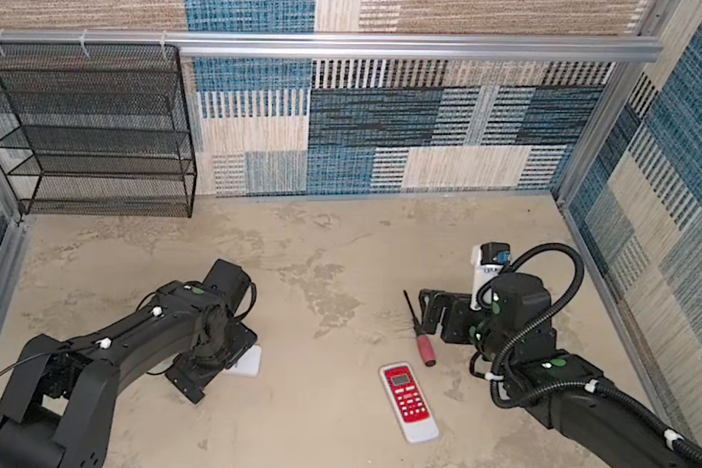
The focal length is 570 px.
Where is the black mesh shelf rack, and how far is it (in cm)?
(75, 129), 112.5 cm
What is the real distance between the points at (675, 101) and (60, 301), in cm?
111.2
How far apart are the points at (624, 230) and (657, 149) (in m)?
0.168
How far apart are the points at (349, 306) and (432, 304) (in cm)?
27.5
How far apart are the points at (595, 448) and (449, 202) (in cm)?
73.6
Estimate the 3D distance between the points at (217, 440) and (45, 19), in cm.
74.4
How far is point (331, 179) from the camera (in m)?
1.246
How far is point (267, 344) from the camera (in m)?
0.994
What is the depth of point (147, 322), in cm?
61.4
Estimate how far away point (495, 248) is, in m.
0.775
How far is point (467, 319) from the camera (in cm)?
78.5
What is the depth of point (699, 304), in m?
0.894
